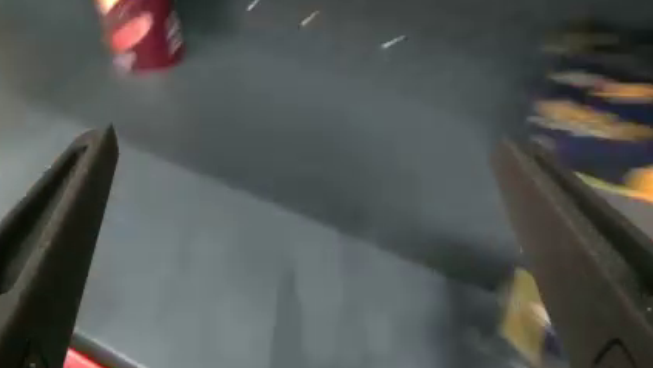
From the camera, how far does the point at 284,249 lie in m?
0.35

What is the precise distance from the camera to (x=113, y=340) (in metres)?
0.30

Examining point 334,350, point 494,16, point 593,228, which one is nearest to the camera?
point 593,228

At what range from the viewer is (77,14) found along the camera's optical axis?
1.554 ft

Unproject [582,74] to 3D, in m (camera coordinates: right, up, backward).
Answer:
(0.172, 0.075, -0.355)

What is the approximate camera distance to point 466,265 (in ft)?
1.15

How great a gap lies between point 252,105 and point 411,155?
0.450ft

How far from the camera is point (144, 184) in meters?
0.37

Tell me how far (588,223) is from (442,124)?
1.087 ft

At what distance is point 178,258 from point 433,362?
0.17 meters

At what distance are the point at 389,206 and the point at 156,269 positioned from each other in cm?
17.0

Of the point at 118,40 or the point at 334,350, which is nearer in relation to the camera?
the point at 334,350

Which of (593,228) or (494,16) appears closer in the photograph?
(593,228)

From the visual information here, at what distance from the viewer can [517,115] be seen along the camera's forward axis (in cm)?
42.4

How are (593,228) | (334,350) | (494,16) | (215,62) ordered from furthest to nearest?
1. (215,62)
2. (494,16)
3. (334,350)
4. (593,228)

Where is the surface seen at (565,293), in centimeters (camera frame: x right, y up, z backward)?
(4.4, -2.0, -9.8)

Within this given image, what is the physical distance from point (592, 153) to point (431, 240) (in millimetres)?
137

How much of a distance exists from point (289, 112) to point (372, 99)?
0.240ft

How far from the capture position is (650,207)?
39.0cm

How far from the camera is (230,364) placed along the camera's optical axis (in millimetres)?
301

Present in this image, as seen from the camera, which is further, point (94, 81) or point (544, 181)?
point (94, 81)

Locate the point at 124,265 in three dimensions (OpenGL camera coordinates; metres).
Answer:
(-0.138, -0.055, -0.329)

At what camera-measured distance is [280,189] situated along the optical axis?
37.4 centimetres
